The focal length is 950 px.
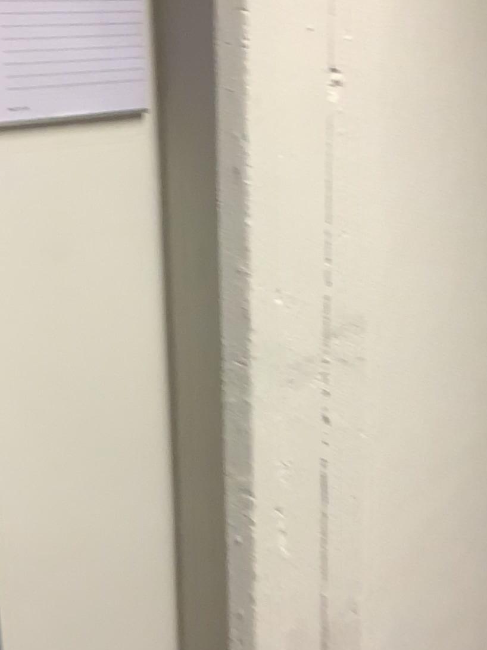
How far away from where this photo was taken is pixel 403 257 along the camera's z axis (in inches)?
52.8

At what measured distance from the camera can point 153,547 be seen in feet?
4.08

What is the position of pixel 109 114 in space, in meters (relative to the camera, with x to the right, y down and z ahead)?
(-0.15, -0.23, 1.05)

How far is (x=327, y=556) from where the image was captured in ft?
4.37

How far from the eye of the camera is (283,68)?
107 centimetres

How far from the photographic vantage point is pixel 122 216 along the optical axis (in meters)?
1.09

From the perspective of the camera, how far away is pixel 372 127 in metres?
1.23

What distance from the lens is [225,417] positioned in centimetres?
114

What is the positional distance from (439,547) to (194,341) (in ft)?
2.26

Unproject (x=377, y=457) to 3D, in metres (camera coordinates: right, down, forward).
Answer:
(0.19, 0.19, 1.40)

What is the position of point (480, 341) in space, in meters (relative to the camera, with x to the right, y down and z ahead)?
(0.38, 0.03, 1.55)

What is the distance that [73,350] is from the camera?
1.08 metres

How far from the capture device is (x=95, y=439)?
1134 millimetres

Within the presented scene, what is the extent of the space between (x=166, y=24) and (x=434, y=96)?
45 cm
